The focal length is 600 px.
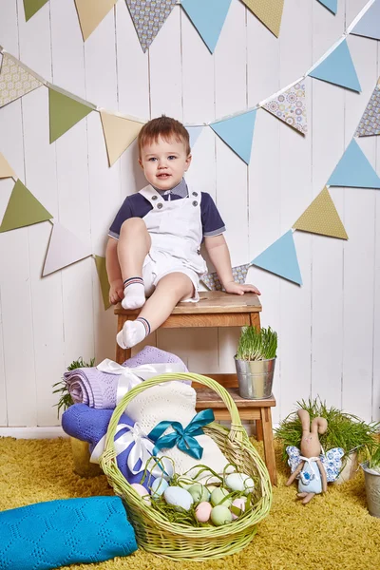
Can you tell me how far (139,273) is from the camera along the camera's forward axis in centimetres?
187

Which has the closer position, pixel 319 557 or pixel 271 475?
pixel 319 557

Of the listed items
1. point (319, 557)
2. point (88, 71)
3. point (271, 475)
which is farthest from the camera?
point (88, 71)

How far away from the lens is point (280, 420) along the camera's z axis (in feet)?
7.22

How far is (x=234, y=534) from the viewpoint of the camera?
1.33m

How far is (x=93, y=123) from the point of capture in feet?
6.88

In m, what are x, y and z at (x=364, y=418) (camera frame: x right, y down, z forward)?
(0.64, 0.49, 2.19)

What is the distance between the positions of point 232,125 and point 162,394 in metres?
1.02

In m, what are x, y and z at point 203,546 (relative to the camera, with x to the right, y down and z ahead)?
(0.03, 0.58, 1.31)

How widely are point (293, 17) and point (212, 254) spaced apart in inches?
33.5

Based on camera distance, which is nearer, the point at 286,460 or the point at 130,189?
the point at 286,460

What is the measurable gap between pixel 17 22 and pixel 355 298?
1.55m

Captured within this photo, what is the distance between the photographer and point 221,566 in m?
1.30

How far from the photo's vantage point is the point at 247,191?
2.11m

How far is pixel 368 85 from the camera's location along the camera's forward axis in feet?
6.74

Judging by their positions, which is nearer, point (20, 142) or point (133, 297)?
point (133, 297)

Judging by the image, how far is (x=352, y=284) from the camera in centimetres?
214

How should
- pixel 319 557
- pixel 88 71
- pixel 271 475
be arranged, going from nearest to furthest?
pixel 319 557, pixel 271 475, pixel 88 71

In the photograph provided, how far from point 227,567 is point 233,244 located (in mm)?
1134

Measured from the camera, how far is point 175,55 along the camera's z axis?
6.76 ft

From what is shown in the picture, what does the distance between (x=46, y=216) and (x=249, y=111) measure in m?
0.81

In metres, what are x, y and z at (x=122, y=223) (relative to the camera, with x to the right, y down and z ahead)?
(-0.23, -0.21, 2.03)

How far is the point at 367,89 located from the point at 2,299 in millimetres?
1502
